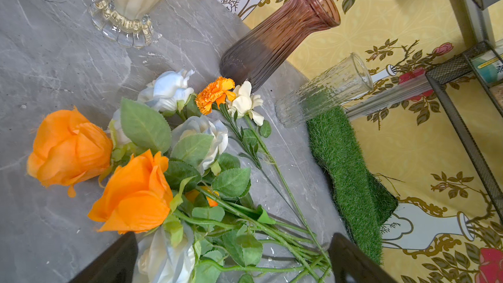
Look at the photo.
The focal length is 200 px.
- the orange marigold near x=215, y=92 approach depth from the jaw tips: 25.5 cm
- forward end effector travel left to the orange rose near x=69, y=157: 7.6 cm
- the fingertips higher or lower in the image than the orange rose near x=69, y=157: lower
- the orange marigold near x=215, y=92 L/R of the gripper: left
